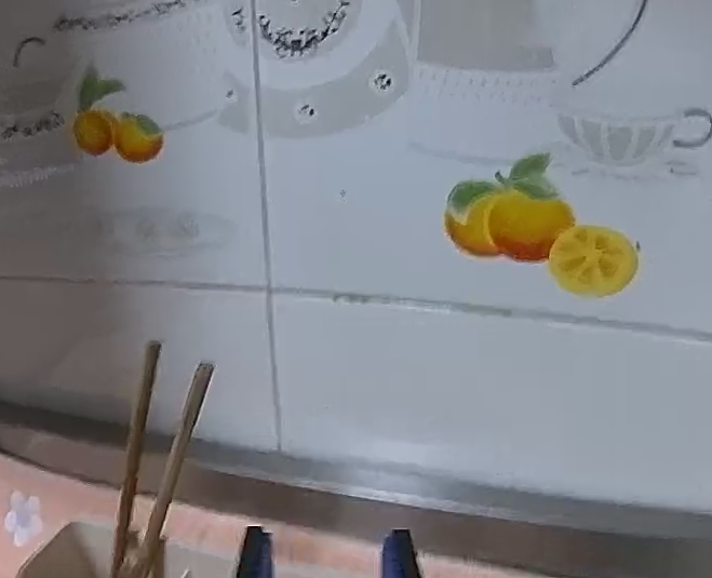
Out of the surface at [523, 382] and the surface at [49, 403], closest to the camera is the surface at [523, 382].
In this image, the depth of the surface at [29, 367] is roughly 45.8 centimetres.
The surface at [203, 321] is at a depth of 39.9 centimetres.
